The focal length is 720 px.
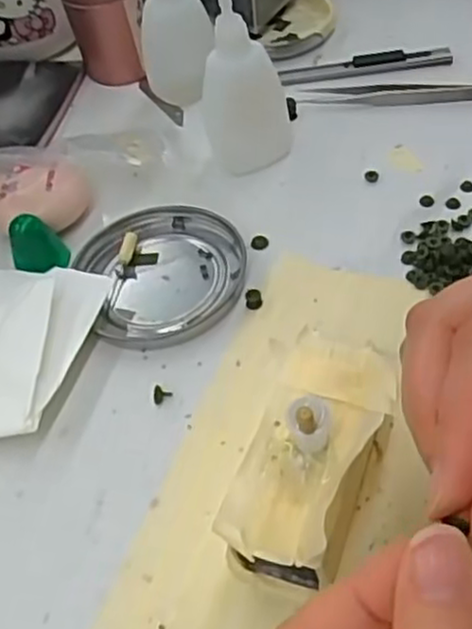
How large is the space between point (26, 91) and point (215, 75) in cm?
15.8

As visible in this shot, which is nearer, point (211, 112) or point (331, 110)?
point (211, 112)

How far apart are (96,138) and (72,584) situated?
228 mm

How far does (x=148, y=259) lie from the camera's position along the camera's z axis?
0.35 m

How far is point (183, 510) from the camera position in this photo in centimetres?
27.2

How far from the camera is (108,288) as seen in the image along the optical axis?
0.33m

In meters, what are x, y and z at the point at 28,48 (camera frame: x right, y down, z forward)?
(-0.130, -0.171, 0.465)

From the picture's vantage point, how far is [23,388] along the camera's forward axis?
0.972ft

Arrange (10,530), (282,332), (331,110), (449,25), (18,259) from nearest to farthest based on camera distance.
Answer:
(10,530) < (282,332) < (18,259) < (331,110) < (449,25)

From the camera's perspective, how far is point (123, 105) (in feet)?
1.44

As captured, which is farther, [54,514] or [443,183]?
[443,183]

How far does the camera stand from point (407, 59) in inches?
16.28

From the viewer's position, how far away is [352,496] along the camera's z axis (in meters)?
0.26

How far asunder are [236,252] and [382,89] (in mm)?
142

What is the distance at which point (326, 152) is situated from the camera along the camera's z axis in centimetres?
38.3

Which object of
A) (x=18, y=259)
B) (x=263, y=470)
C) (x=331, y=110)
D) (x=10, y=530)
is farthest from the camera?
(x=331, y=110)

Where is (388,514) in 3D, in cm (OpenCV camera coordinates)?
(5.4, 7.0, 25.6)

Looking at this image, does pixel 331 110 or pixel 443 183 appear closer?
pixel 443 183

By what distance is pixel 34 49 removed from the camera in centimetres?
46.6

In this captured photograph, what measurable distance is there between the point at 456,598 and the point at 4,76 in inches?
16.75

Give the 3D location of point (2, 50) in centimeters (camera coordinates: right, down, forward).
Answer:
(-14.7, -16.9, 46.6)

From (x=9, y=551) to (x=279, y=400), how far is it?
0.356ft

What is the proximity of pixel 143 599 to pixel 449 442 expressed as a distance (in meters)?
0.14
